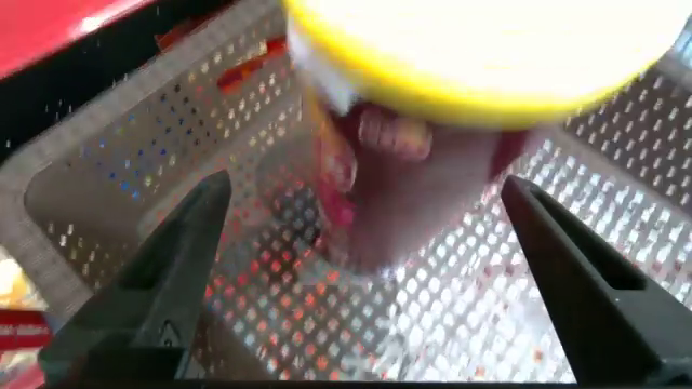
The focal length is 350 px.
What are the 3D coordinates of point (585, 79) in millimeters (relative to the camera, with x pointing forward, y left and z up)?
(69, -48, 23)

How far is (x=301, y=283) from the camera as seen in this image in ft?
0.829

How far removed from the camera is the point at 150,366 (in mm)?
60

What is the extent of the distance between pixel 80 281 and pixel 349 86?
18.0cm

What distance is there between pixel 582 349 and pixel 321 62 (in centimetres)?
9.0

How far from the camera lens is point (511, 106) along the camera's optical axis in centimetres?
7.0

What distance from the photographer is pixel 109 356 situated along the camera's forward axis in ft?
0.200

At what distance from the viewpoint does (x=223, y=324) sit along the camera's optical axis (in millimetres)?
239

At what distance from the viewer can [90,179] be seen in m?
0.213

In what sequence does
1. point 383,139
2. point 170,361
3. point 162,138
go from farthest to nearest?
point 162,138, point 383,139, point 170,361

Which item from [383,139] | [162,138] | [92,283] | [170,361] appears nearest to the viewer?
[170,361]

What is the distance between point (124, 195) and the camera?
0.235m

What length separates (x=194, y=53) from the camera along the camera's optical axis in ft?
0.730

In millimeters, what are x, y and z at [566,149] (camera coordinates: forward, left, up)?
(289, -186, 37)

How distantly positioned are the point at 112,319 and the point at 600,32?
11.3cm

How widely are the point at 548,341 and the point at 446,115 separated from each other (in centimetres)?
23.8

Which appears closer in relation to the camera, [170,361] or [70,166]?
[170,361]

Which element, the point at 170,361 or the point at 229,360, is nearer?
the point at 170,361

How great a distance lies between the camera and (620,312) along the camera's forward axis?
71 millimetres

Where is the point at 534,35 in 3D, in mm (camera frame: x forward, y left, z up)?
(73, -40, 33)

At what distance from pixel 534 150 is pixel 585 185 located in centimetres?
4.7

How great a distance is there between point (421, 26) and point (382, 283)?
0.203m

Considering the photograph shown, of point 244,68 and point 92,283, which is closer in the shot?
point 92,283
